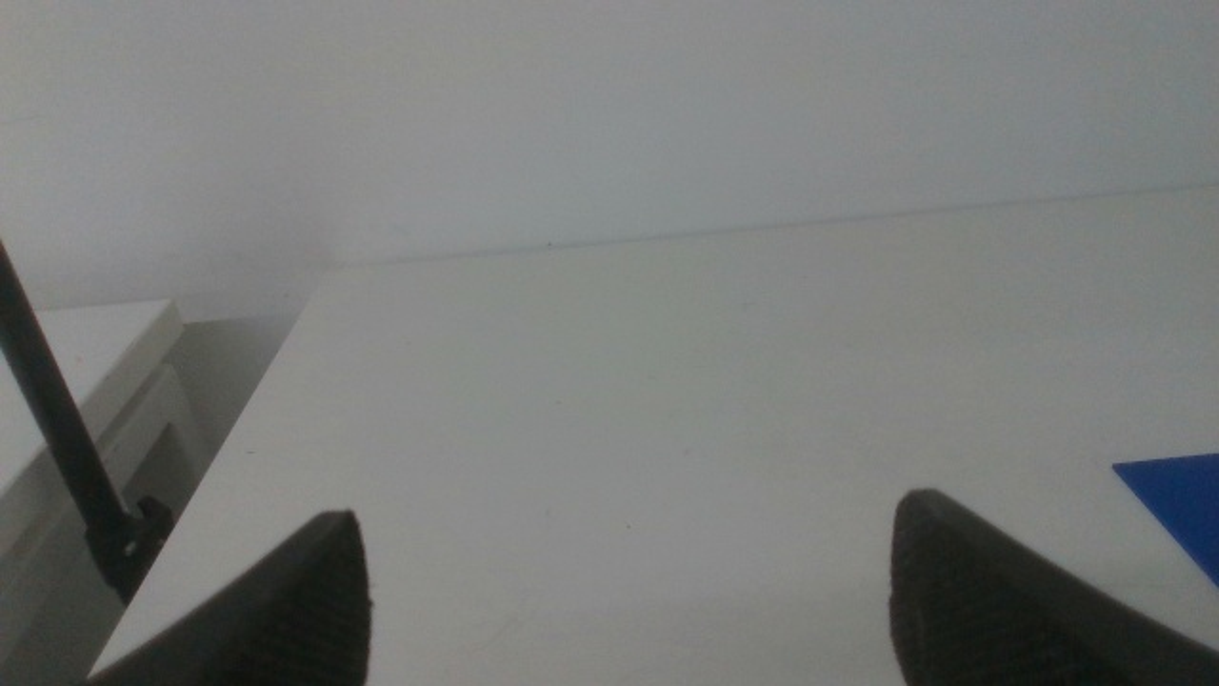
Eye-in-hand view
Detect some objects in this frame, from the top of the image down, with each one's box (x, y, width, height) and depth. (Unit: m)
- black metal pole: [0, 242, 128, 288]; 0.400 m
- white cabinet: [0, 301, 213, 383]; 0.591 m

